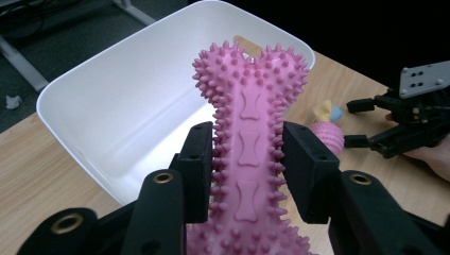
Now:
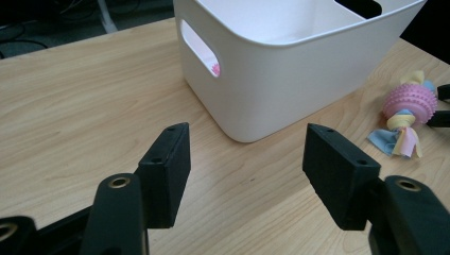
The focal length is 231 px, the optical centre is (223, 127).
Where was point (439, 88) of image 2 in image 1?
[348, 105]
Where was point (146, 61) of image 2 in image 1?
[59, 157]
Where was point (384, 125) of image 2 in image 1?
hidden
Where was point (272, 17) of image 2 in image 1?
[182, 74]
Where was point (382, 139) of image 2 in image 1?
hidden
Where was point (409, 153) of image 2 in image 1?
hidden
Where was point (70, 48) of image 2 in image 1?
out of view
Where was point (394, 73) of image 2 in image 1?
[310, 94]
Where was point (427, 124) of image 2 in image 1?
[342, 146]
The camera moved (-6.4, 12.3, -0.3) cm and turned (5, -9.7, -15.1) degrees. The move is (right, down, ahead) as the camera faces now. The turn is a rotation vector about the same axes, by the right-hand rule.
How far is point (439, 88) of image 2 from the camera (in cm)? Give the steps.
Same point in image 1: (348, 105)
Lens distortion: small
Corrected for the turn = (348, 105) rotated by (-5, 9.7, 15.1) degrees = (403, 166)
Disparity in y = 166 - 88 = 78 px
Pixels from centre = 166 - 127 = 39 px
Depth = (focal length * move down - pixels from centre * move ahead) / disparity = (231 * 12.3 - 39 * (-0.3)) / 78 = (2841.3 - (-11.7)) / 78 = 2853 / 78 = 36.6 cm
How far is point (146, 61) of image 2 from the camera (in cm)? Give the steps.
Same point in image 1: (59, 157)
Lens distortion: small
Corrected for the turn = (59, 157) rotated by (-5, 9.7, 15.1) degrees = (106, 138)
Disparity in y = 138 - 61 = 77 px
Pixels from centre = 138 - 127 = 11 px
Depth = (focal length * move down - pixels from centre * move ahead) / disparity = (231 * 12.3 - 11 * (-0.3)) / 77 = (2841.3 - (-3.3)) / 77 = 2844.6 / 77 = 36.9 cm
